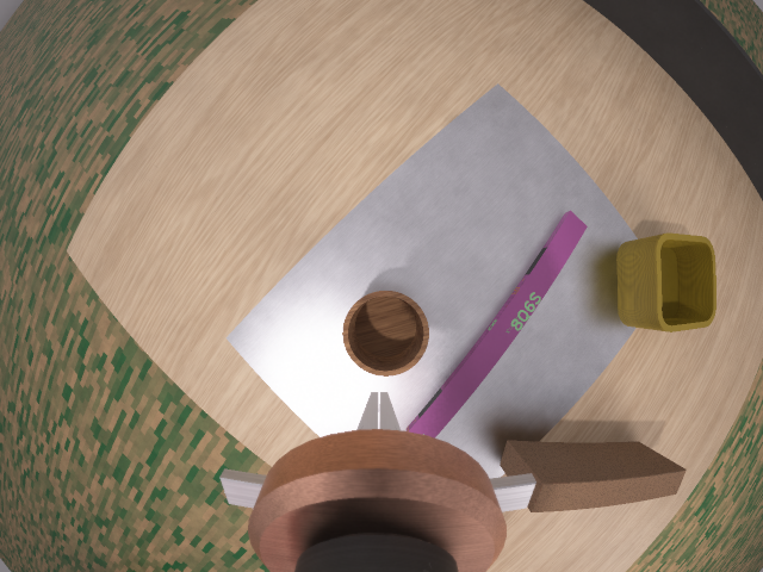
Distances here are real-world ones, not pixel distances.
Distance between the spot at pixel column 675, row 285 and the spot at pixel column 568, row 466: 27.0 cm
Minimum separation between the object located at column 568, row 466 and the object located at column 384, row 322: 15.1 cm
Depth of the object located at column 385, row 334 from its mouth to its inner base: 5.9 cm
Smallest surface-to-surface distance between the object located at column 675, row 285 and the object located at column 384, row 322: 23.7 cm
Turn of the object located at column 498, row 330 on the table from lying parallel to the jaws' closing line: 53 degrees
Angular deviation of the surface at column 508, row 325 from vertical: 90 degrees
